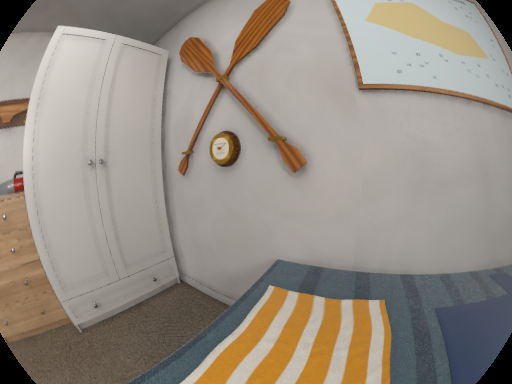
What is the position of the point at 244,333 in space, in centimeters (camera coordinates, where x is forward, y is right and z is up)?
(34.7, -2.9, -36.1)

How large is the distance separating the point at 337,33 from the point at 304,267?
1.045m

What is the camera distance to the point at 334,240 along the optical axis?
0.669 m

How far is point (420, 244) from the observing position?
46.9 centimetres

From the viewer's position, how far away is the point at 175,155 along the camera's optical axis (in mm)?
1128

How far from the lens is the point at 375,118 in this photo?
0.517 meters

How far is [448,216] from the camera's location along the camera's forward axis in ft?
1.281

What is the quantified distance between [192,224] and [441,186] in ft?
4.502

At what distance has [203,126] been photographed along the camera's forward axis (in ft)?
3.128

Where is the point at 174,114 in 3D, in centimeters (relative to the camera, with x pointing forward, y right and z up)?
(109.2, -58.8, 55.9)

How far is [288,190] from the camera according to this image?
0.748 meters

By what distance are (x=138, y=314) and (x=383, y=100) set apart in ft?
6.002

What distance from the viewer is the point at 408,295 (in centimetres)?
35.1

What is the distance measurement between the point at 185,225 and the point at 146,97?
38.68 inches

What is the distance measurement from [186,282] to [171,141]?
1166 millimetres

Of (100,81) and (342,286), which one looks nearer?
(342,286)

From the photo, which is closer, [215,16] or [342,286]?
[342,286]

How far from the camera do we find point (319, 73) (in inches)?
23.24

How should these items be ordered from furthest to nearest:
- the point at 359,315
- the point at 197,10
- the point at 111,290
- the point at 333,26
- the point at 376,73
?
the point at 197,10 → the point at 111,290 → the point at 333,26 → the point at 376,73 → the point at 359,315

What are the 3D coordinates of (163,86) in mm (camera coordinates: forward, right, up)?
(1060, -715, 816)

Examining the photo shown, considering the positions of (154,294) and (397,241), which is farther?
(154,294)

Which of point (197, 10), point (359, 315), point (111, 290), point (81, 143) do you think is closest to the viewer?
point (359, 315)

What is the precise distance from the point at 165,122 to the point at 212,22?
33.66 inches
